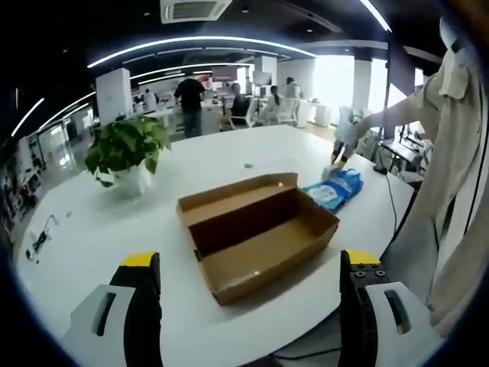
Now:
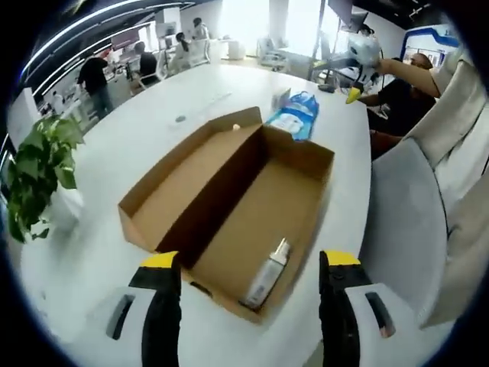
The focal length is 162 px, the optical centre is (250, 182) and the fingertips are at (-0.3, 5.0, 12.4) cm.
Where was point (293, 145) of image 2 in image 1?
[313, 208]
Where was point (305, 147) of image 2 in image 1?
[320, 211]
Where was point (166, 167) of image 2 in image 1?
[221, 192]
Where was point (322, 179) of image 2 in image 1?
[318, 237]
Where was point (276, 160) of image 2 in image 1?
[300, 218]
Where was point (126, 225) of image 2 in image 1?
[177, 214]
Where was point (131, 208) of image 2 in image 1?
[186, 206]
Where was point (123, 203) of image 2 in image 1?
[182, 200]
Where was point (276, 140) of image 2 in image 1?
[304, 202]
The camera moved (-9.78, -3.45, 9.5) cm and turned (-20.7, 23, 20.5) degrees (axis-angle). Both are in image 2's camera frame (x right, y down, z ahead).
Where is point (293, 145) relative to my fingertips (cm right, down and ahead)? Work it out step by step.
In image 1: (313, 208)
Lens distortion: too large to triangulate
Depth ≈ 30.4 cm
Right of the camera ≈ 8.3 cm
Down from the camera ≈ -7.1 cm
From the fingertips = (right, down, depth) - fingertips = (8.3, -7.1, 30.4) - (-0.3, 5.0, 12.4) = (8.6, -12.1, 18.0) cm
Is that point where the fingertips would close? no
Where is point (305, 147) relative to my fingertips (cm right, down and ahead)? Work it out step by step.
In image 1: (320, 211)
Lens distortion: too large to triangulate
Depth ≈ 29.2 cm
Right of the camera ≈ 10.4 cm
Down from the camera ≈ -6.7 cm
From the fingertips = (right, down, depth) - fingertips = (10.4, -6.7, 29.2) - (-0.3, 5.0, 12.4) = (10.7, -11.7, 16.8) cm
Is that point where the fingertips would close? no
